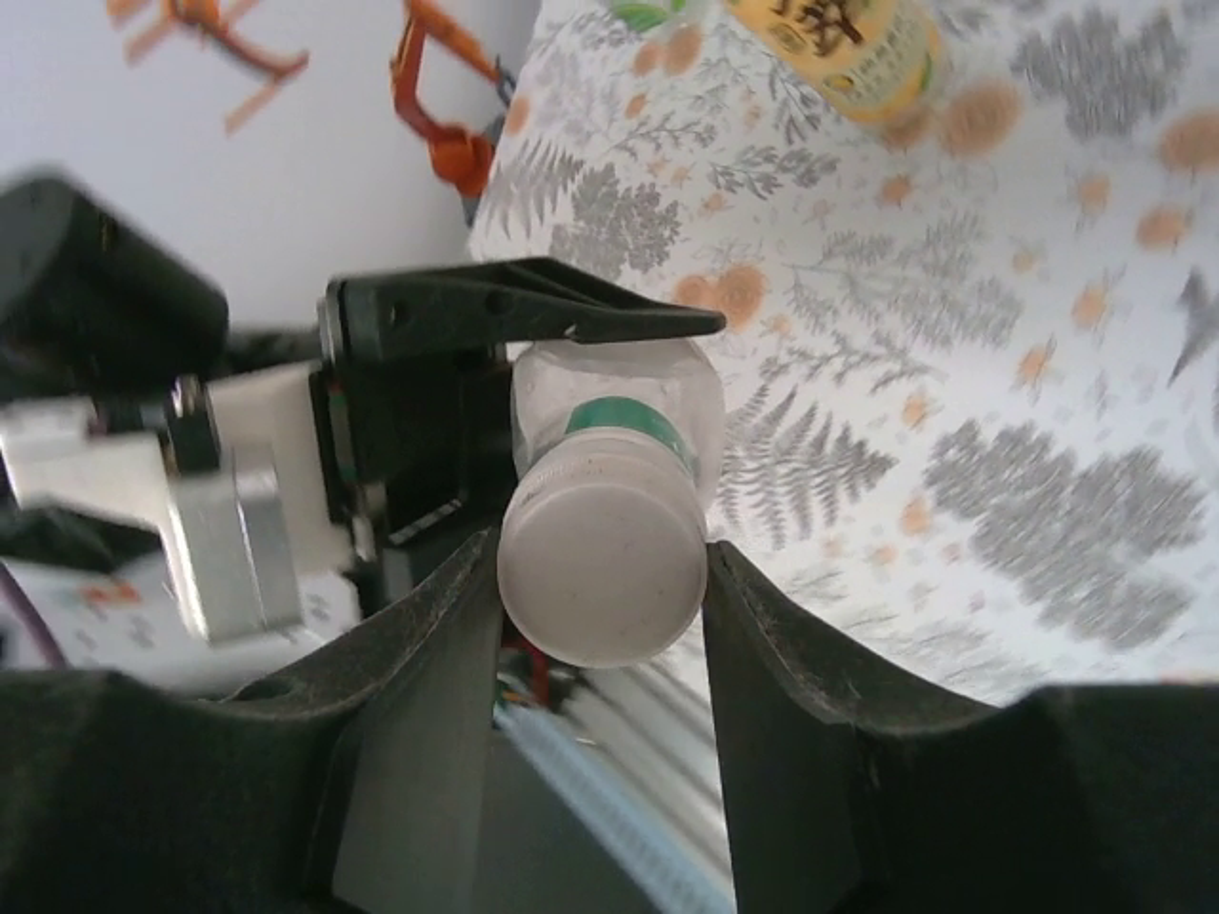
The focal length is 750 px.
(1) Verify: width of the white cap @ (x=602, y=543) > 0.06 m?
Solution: nope
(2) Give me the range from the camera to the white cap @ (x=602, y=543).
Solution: 13.4 cm
